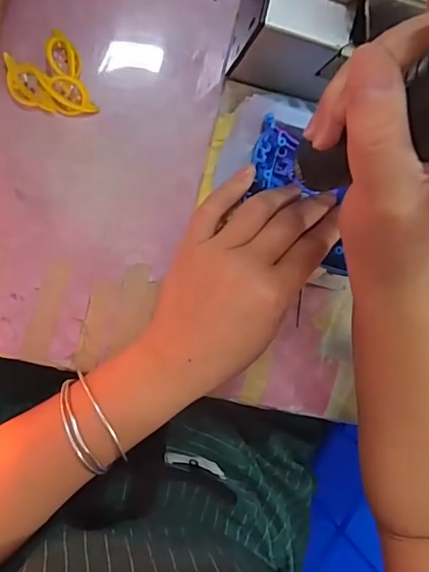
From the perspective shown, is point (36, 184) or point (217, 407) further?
point (217, 407)

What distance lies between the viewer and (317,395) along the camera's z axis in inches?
14.81

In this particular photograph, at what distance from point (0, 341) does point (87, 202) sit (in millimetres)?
112

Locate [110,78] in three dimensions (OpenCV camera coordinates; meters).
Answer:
(-0.069, -0.136, 0.326)

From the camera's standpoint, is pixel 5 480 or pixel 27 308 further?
pixel 27 308

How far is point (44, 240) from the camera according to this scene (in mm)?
326

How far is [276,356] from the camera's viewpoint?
14.47 inches

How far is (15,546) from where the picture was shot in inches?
11.18

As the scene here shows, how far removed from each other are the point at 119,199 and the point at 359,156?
0.638 feet

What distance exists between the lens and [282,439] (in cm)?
50.8

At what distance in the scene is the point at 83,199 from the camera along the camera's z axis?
331 mm

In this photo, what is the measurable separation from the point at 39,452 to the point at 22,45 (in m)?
0.262

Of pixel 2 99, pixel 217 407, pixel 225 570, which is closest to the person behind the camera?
pixel 225 570

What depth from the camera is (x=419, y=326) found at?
0.259 meters

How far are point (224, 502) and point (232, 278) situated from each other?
235 mm

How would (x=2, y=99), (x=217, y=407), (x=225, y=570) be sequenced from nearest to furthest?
(x=225, y=570)
(x=2, y=99)
(x=217, y=407)

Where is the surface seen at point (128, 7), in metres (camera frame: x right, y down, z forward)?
(-0.058, -0.182, 0.329)

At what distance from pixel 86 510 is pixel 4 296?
18.0 cm

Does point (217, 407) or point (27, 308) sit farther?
point (217, 407)

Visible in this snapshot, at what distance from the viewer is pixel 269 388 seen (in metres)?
0.368

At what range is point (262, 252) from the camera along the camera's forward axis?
286 millimetres

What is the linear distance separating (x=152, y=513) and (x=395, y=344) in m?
0.245

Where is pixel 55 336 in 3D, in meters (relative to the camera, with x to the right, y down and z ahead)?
(-0.111, 0.036, 0.329)
